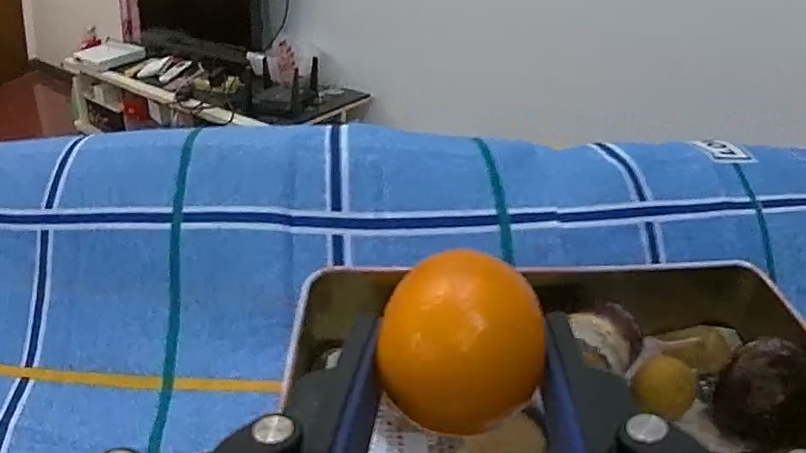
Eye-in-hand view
Query: Which half of the picture would contain the part of the blue cloth seen at (x=54, y=309), left or right, after a flip that keeps the top and bottom edges where they are?
Result: right
Query: If the centre marker had to be moved to sit on the blue cloth seen at (x=54, y=309), should the marker go left or right?
Result: left
